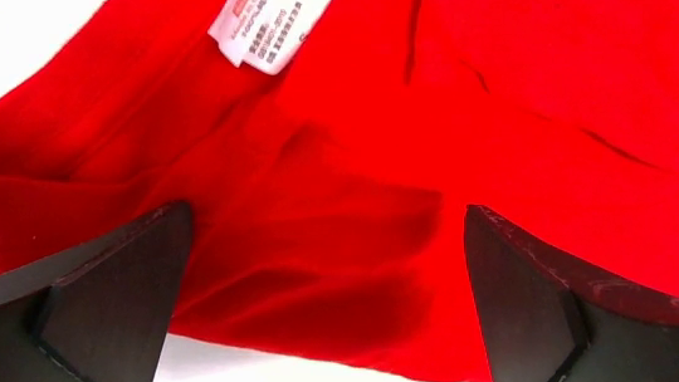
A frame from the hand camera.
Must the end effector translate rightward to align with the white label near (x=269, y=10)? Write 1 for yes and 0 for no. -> 0
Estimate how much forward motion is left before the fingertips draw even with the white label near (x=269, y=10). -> 3.4 cm
